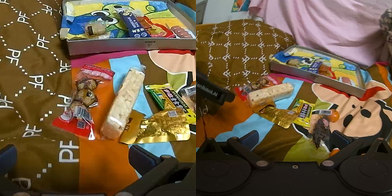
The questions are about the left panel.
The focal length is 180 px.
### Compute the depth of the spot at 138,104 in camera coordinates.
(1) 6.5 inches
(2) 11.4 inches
2

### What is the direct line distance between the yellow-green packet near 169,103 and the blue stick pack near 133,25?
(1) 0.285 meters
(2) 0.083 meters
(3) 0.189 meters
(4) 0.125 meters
3

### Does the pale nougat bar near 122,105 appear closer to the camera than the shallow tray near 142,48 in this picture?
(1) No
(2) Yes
2

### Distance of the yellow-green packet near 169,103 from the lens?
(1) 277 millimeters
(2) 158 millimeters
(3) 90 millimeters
1

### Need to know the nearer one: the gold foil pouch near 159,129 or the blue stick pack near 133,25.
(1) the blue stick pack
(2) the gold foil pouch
2

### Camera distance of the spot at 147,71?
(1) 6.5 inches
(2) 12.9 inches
2

